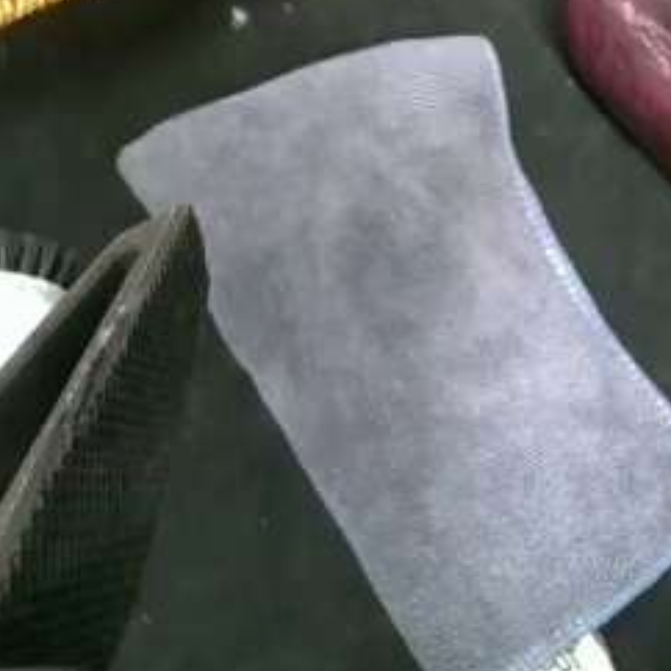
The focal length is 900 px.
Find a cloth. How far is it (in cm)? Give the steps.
Position in the image: (519, 481)
Opposite edges: (285, 75), (611, 614)
Span in pixels = sqrt((611 - 285)^2 + (614 - 75)^2) = 630 px
Physical span: about 16.7 cm
Depth = focal length * physical span / span in pixels = 900 * 16.7 / 630 = 23.9 cm
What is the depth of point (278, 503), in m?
0.239
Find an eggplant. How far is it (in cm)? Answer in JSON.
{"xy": [661, 59], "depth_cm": 28.3}
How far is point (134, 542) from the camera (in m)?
0.092
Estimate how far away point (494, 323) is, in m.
0.252
